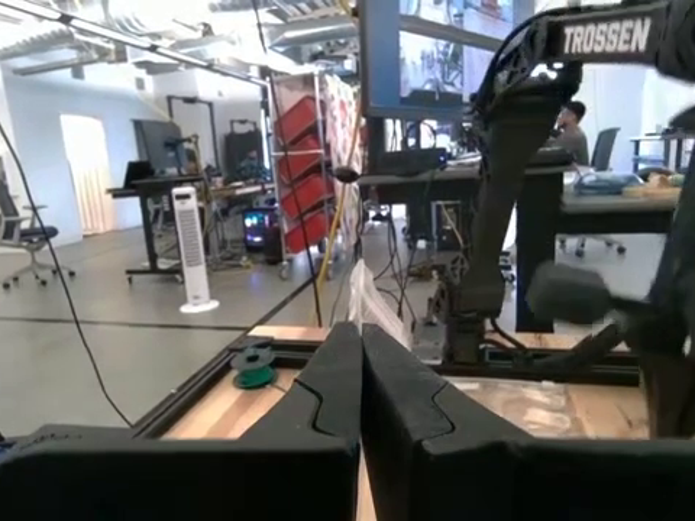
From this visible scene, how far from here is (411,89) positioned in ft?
3.437

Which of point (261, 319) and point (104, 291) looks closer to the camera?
point (261, 319)

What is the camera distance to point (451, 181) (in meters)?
1.034

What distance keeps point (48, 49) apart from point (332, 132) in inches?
142.60

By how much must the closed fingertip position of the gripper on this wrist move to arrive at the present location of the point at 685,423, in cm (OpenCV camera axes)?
(20.5, 8.0, 18.9)

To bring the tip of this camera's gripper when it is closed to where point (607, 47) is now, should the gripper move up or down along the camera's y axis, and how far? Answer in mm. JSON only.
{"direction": "up", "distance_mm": 187}

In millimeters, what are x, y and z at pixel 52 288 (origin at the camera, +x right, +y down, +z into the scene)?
(-2892, 277, 4391)

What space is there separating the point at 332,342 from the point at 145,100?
19.960ft

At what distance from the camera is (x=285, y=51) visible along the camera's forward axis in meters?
5.097

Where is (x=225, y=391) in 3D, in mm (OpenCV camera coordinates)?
(-184, 196, 689)

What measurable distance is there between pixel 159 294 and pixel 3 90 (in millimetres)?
3029

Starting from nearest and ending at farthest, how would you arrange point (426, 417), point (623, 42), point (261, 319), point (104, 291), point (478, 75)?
point (426, 417) < point (623, 42) < point (478, 75) < point (261, 319) < point (104, 291)

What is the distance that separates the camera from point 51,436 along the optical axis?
2.779ft

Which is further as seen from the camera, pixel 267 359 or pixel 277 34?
pixel 277 34

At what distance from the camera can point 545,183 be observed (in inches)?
38.89

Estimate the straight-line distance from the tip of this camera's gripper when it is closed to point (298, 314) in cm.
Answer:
323.5

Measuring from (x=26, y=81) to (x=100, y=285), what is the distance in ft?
8.201

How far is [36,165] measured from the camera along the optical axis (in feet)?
16.333

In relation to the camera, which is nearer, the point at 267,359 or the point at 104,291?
the point at 267,359

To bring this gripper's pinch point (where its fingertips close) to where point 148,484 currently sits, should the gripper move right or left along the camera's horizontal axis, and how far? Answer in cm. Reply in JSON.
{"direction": "left", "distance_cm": 1.8}

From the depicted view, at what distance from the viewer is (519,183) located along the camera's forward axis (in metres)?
0.549

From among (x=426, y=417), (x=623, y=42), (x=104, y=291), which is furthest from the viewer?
(x=104, y=291)

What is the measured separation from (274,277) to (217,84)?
2.546 metres

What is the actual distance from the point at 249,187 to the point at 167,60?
1.829 m

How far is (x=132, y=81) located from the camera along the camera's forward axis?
5.411 metres

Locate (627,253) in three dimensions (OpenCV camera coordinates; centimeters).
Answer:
(209.3, -4.7, 362.6)

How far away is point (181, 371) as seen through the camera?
250.2cm
